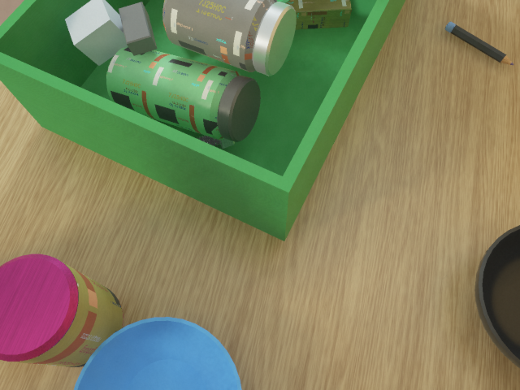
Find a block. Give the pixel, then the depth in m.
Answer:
[137, 28], 0.409 m

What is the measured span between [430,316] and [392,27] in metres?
0.341

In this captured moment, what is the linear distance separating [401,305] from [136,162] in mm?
287

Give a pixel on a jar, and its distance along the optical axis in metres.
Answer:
(185, 93), 0.399 metres

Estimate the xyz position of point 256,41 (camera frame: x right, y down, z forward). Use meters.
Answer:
(-0.003, -0.125, 0.359)

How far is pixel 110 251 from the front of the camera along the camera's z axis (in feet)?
1.417

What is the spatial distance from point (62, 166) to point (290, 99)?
25.8 cm

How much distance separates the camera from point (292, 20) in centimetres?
38.1

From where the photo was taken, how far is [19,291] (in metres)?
0.307

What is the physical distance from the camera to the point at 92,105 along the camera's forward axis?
357 millimetres

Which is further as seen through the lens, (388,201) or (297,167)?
(388,201)

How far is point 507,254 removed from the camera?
404mm

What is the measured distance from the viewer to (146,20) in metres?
0.412

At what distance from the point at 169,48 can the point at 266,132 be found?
166 millimetres

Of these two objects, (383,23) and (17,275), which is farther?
(383,23)

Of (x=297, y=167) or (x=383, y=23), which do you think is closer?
(x=297, y=167)

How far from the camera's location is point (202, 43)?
0.380 m

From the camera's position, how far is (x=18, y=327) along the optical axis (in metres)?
0.298

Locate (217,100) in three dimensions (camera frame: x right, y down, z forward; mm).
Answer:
(-38, -84, 391)
